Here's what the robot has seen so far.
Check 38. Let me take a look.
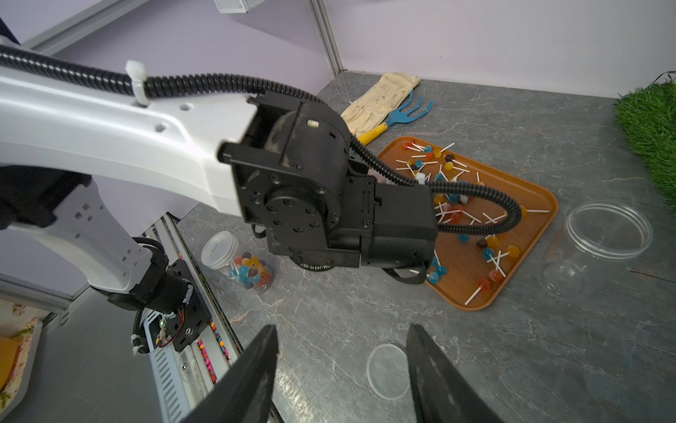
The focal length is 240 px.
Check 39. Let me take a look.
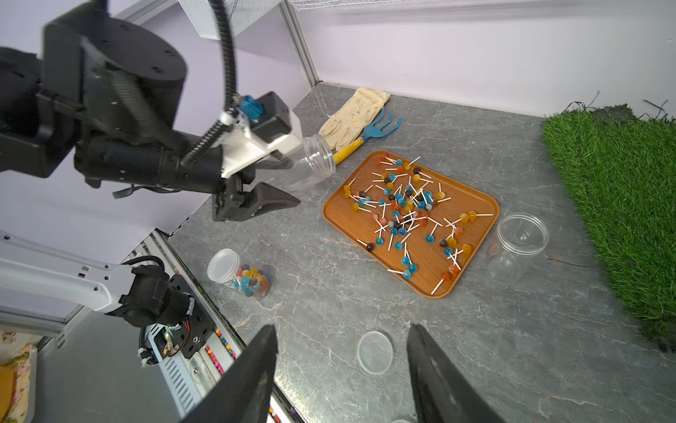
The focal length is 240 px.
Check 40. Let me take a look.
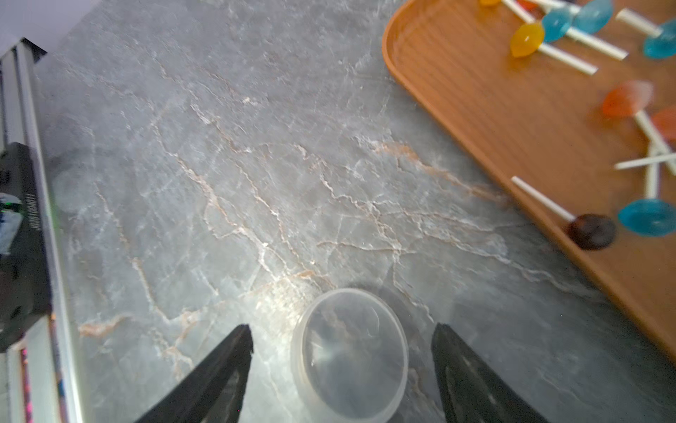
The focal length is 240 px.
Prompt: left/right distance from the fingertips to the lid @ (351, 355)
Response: 0.005m right.

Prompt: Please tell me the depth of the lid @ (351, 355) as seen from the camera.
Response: 0.117m.

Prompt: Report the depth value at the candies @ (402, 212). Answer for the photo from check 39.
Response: 0.493m.

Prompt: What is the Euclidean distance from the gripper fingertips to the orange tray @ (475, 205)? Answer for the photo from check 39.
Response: 0.446m.

